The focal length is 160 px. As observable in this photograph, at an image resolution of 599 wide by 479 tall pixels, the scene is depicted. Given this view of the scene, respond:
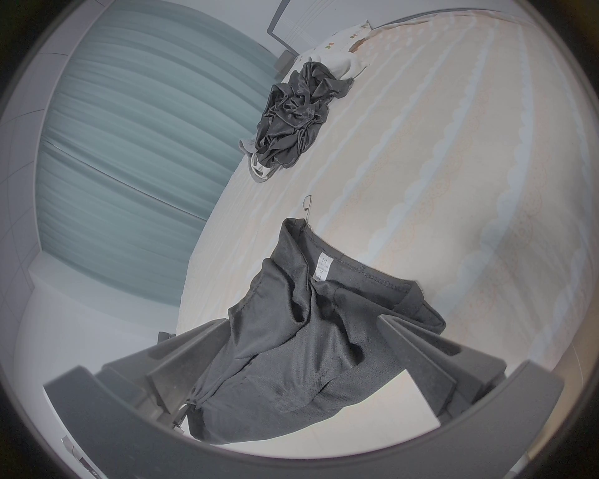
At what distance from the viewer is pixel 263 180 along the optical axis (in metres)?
0.440

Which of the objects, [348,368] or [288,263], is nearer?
[348,368]

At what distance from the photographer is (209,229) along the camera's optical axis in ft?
3.273

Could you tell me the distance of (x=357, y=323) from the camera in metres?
0.116

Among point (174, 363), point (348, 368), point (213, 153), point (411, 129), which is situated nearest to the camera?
point (174, 363)

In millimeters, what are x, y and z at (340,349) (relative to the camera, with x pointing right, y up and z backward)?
(33, -87, -112)

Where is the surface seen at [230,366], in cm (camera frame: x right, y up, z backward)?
(-11.9, -21.8, -22.2)

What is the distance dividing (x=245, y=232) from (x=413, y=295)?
1.231ft

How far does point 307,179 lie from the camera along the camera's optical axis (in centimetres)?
27.1

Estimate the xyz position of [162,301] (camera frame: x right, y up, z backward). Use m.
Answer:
(-2.082, -0.927, -1.905)

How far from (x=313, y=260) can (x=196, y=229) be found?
180.9 centimetres

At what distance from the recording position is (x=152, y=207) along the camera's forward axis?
1256 mm

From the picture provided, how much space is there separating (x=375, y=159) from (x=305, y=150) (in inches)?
7.55

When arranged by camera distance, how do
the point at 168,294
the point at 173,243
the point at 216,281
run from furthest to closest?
1. the point at 168,294
2. the point at 173,243
3. the point at 216,281

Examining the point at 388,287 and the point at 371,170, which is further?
the point at 371,170

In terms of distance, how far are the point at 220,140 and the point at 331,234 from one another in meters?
1.542

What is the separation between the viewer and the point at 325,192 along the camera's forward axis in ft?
0.728

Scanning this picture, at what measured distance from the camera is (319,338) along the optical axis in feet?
0.417

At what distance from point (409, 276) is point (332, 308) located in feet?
0.239

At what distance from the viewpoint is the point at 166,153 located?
107.6cm

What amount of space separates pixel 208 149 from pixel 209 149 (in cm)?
1.5

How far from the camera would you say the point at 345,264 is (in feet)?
0.515

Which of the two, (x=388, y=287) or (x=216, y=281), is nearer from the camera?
(x=388, y=287)
